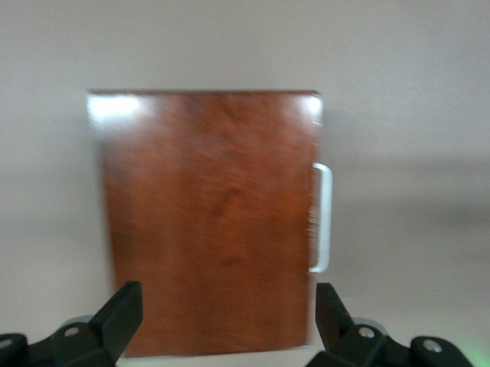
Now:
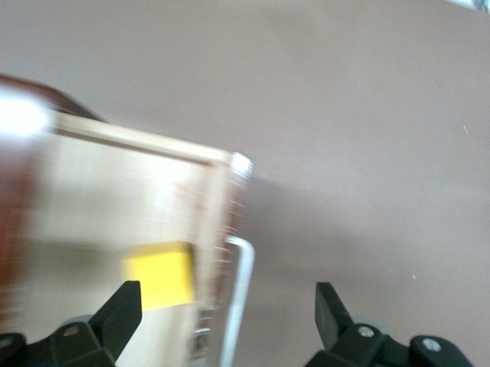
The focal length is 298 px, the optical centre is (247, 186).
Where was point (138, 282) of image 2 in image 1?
on the gripper
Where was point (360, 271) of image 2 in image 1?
[472, 176]
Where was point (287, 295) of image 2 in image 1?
[416, 203]
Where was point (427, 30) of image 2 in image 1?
out of view
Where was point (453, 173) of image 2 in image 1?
out of view
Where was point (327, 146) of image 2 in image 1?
[438, 81]
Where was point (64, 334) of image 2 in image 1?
on the gripper
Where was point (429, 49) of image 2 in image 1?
out of view
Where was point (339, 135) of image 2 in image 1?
[448, 69]
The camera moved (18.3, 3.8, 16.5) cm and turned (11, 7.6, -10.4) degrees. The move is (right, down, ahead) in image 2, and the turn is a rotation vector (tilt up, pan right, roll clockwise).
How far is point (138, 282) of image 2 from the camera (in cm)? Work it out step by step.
In image 1: it moves with the camera, so can't triangulate
Estimated depth ≈ 14.9 cm
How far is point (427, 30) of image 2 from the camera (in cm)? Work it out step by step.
In image 1: out of view, so can't triangulate
Estimated depth ≈ 50.0 cm
